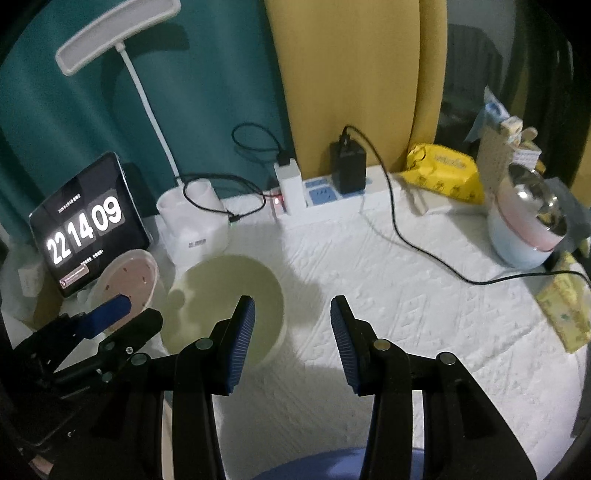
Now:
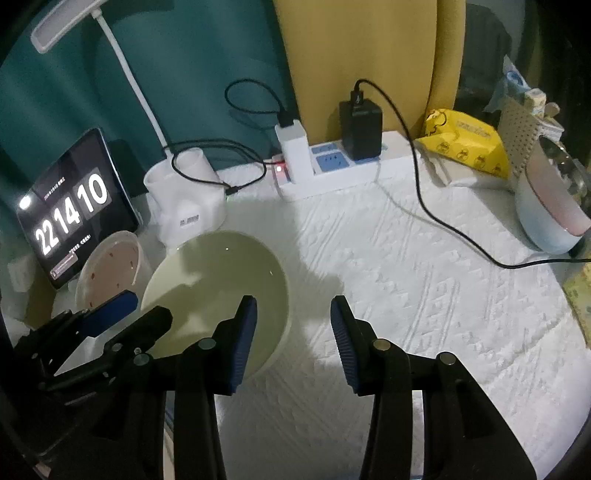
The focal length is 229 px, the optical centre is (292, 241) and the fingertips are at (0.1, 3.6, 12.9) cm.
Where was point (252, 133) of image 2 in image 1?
[254, 168]
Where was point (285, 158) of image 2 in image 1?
[282, 191]
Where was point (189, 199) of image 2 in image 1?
[197, 224]
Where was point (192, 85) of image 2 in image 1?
[203, 124]
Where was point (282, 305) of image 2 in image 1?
[278, 315]
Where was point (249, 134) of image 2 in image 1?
[251, 169]
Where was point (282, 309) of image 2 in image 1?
[278, 319]
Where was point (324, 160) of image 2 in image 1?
[316, 193]
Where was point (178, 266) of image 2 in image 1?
[186, 283]
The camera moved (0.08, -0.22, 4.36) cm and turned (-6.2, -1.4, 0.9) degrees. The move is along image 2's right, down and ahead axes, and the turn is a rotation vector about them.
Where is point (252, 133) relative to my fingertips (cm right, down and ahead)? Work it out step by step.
Same point in image 1: (254, 168)
Lens distortion: small
Without the rotation = (254, 168) rotated by (6.2, 1.4, -0.9) degrees = (257, 141)
Parallax in y = 141 - 133 = 8 px, too small to triangulate
Estimated depth ≈ 28.5 cm
Right of the camera ≈ -5.5 cm
Down from the camera ≈ -14.7 cm
From the fingertips = (right, down, depth) - fingertips = (-5.5, -14.7, 28.5) - (0.1, 3.6, 12.9) = (-5.6, -18.3, 15.6) cm
Would the fingertips close on that exact spot? no
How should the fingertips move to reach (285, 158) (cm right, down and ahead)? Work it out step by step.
Same point in image 1: (282, 191)
Lens distortion: small
Without the rotation = (282, 191) rotated by (6.2, 1.4, -0.9) degrees = (286, 164)
Parallax in y = 164 - 158 = 6 px, too small to triangulate
Estimated depth ≈ 22.2 cm
Right of the camera ≈ -0.8 cm
Down from the camera ≈ -8.4 cm
From the fingertips = (right, down, depth) - fingertips = (-0.8, -8.4, 22.2) - (0.1, 3.6, 12.9) = (-0.9, -12.0, 9.3) cm
Would the fingertips close on that exact spot? no
